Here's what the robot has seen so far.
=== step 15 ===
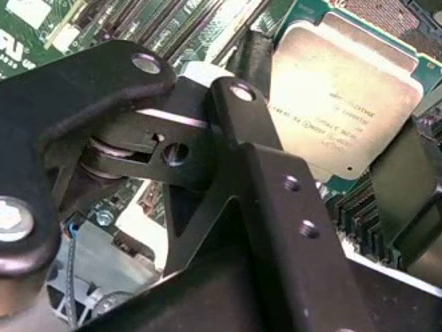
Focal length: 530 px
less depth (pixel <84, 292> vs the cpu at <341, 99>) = the cpu at <341, 99>
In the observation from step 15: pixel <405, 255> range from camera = 12 cm
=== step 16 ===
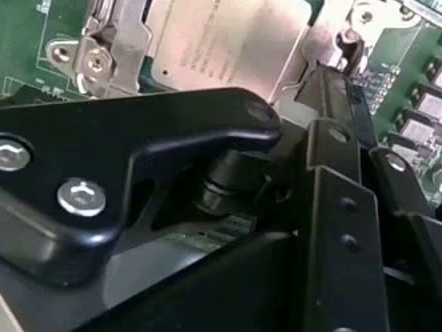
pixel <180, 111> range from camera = 10 cm
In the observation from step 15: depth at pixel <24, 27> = 20 cm
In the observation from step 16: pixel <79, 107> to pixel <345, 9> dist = 9 cm
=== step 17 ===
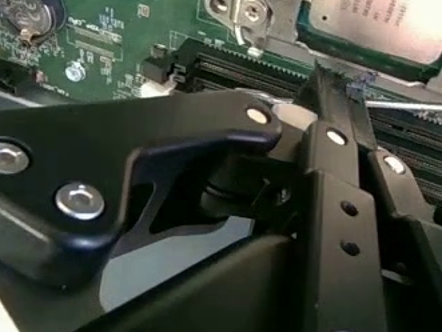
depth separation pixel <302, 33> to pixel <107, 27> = 3 cm
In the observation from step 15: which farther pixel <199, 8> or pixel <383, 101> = pixel <199, 8>
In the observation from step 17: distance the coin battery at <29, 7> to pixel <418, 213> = 14 cm
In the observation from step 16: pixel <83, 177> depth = 8 cm
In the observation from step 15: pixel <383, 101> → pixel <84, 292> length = 22 cm
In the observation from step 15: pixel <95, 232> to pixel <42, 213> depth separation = 21 cm
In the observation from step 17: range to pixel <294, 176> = 11 cm
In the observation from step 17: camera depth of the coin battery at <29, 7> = 18 cm
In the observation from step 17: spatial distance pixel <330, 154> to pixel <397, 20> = 5 cm
